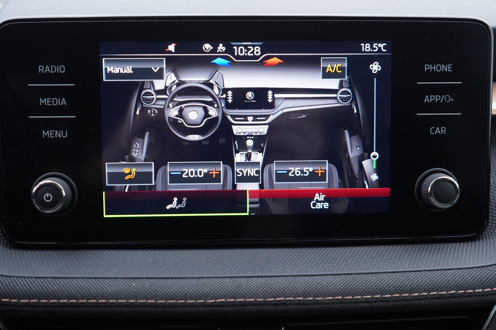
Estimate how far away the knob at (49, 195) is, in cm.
29.2
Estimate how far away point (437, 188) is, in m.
0.29
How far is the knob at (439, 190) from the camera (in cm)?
30.0
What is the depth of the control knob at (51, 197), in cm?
29.2
